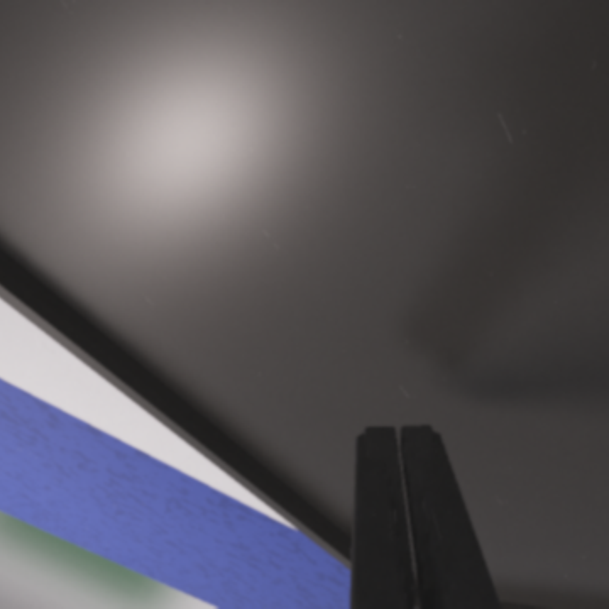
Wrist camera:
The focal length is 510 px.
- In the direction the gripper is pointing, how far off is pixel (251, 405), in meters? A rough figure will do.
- 0.04 m ahead.
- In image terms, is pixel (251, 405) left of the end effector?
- yes
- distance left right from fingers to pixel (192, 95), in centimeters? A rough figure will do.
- 4 cm left, more or less.
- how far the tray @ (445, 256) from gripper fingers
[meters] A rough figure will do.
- 0.05 m from the fingertips.
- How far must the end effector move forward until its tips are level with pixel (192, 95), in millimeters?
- Approximately 7 mm.
